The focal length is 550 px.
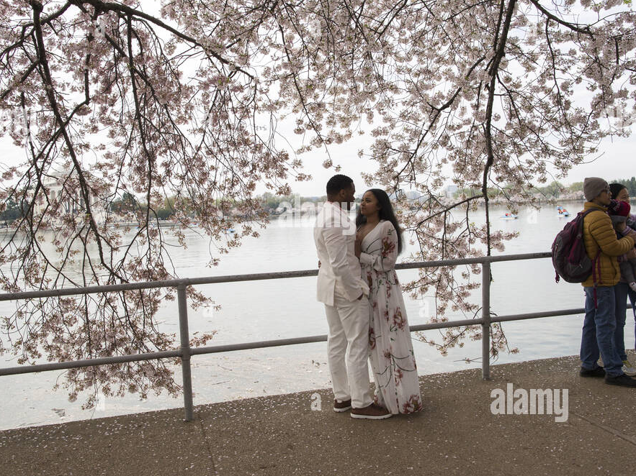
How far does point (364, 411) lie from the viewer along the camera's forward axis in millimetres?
3877

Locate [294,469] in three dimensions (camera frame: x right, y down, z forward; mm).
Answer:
(-139, 1350, 3153)

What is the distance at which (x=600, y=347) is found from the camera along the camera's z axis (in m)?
4.47

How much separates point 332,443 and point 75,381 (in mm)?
4347

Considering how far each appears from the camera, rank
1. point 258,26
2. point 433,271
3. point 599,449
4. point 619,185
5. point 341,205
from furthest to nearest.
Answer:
point 433,271 → point 258,26 → point 619,185 → point 341,205 → point 599,449

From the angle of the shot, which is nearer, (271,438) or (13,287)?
(271,438)

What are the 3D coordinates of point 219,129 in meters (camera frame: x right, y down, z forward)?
(-1.17, -1.28, 6.47)

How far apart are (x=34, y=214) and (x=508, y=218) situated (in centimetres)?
637

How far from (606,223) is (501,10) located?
8.83 feet

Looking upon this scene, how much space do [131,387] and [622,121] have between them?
266 inches

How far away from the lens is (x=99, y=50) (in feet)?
20.8

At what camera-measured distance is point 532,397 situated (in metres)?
4.15

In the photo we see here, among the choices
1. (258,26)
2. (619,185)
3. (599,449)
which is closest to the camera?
(599,449)

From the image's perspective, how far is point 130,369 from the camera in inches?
265

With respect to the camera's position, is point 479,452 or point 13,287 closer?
point 479,452

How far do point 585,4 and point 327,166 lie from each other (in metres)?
3.59

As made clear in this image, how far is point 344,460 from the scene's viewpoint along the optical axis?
323cm

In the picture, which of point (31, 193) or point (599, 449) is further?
point (31, 193)

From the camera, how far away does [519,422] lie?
3.71 meters

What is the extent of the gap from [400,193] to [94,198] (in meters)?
4.10

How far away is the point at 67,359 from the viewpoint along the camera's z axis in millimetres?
6592

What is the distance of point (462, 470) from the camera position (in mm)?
3050

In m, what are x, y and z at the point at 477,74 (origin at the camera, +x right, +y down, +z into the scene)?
(1.90, -1.95, 6.56)
